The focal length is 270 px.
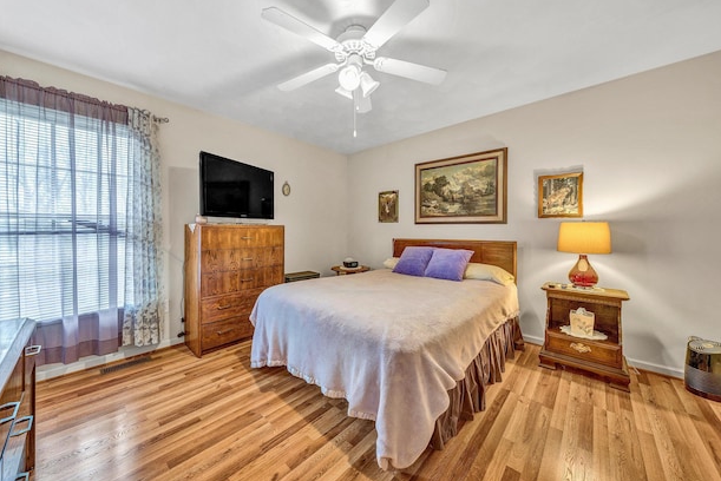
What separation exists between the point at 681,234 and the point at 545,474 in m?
2.27

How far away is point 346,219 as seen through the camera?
4.82 meters

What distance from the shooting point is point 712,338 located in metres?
2.19

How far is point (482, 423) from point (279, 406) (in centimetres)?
137

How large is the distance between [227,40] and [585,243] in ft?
10.5

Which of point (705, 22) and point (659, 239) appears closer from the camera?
point (705, 22)

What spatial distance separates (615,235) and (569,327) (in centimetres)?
94

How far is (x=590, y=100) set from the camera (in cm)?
261

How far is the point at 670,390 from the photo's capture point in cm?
214

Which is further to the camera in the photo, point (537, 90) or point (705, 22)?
point (537, 90)

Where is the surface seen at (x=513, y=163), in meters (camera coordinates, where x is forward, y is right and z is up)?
(3.06, 1.72, 0.87)

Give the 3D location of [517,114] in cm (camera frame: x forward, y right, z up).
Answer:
(301, 174, 140)

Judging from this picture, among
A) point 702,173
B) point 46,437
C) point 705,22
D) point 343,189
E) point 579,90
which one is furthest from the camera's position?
point 343,189

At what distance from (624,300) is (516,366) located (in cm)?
101

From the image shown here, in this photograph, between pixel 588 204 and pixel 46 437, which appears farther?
pixel 588 204

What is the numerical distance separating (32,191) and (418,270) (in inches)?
138

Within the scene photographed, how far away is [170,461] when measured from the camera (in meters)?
1.42

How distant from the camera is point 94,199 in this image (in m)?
2.30

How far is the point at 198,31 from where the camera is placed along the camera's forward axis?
1797mm

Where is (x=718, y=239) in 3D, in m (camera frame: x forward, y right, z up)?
(2.15, 2.77, 0.01)

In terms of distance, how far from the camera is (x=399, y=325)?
5.01ft

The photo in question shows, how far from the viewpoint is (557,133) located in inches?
110

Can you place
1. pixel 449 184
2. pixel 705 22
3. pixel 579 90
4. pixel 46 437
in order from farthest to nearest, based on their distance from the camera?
pixel 449 184 > pixel 579 90 > pixel 705 22 > pixel 46 437
